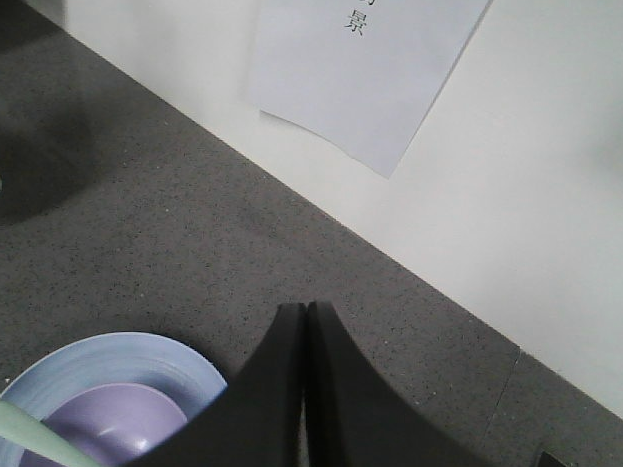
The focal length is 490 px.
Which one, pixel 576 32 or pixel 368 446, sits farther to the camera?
pixel 576 32

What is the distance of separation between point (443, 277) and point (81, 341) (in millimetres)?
422

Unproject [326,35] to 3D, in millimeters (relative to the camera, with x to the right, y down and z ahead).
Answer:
(17, -212, 526)

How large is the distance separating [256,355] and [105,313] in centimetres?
49.4

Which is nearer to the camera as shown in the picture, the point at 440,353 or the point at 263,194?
the point at 440,353

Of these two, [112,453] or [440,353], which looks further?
[440,353]

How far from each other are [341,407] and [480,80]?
458 millimetres

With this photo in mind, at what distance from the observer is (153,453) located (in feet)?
0.200

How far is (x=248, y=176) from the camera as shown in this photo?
0.711m

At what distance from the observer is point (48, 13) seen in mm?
826

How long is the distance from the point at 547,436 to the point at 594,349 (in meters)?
0.110

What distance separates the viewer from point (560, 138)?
458mm

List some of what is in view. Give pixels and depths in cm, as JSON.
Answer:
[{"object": "plate", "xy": [140, 356], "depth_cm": 49.5}, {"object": "bowl", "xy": [120, 422], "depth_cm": 44.9}]

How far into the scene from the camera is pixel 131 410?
0.446 metres

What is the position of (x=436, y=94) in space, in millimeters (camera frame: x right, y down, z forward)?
(127, -142, 501)

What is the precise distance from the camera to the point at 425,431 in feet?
0.228

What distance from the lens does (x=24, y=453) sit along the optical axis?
0.385 metres

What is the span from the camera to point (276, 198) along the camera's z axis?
69.6 centimetres
